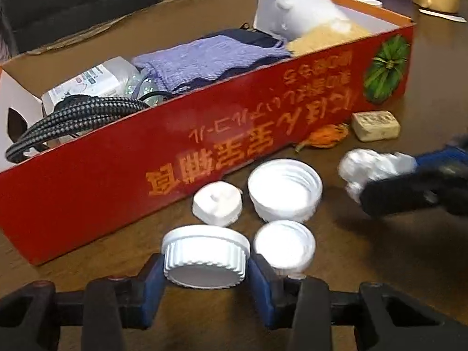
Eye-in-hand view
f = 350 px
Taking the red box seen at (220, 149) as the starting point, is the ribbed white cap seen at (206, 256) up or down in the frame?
Down

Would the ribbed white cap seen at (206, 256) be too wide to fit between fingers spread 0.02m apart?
Yes

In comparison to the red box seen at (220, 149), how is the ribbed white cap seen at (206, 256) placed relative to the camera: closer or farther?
Closer

